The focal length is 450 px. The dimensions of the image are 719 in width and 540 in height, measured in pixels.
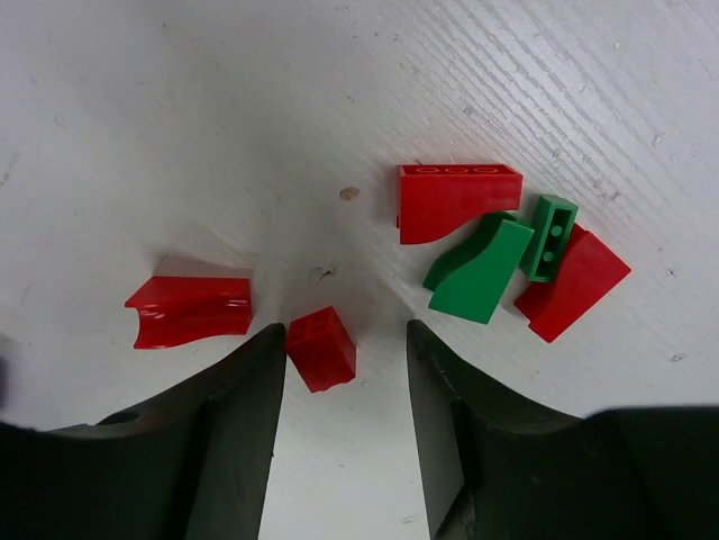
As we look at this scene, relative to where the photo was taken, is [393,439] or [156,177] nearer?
[156,177]

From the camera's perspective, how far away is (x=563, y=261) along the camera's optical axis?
0.125m

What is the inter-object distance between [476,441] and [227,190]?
0.101m

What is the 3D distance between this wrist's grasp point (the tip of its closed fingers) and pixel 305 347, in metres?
0.019

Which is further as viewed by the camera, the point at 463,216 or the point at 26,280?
the point at 26,280

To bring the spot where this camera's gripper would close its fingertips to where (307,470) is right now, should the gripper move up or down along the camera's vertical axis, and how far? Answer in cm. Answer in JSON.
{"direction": "down", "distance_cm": 6.0}

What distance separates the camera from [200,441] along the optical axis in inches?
2.79

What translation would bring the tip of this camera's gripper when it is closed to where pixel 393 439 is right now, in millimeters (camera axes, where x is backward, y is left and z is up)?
(-22, -18, -45)

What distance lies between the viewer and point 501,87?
0.119 meters

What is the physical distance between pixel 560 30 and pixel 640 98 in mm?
30

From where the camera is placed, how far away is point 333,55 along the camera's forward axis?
115mm

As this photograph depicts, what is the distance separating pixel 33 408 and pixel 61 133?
0.107 metres

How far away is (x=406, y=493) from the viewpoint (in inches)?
7.21

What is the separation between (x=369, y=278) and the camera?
0.467 feet

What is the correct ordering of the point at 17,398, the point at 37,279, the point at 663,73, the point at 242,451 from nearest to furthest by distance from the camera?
the point at 242,451 < the point at 663,73 < the point at 37,279 < the point at 17,398

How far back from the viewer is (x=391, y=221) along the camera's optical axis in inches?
5.29

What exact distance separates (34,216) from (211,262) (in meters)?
0.055

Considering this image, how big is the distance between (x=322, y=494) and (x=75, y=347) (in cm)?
11.1

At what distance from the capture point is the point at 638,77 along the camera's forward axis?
11.7 centimetres

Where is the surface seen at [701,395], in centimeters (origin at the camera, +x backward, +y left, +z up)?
(-16.2, -12.5, -4.5)

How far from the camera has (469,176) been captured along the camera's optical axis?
0.113 metres

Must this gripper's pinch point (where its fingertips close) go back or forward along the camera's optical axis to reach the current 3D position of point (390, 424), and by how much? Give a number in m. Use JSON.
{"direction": "forward", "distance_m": 0.019}

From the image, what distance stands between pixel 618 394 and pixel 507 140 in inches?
4.12

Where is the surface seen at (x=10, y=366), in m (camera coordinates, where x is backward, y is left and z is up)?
(-0.157, 0.126, -0.033)

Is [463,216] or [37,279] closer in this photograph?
[463,216]

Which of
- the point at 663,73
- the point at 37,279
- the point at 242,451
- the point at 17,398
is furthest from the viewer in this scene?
the point at 17,398

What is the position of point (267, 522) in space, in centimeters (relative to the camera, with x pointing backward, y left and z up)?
(-19.1, 4.1, -10.8)
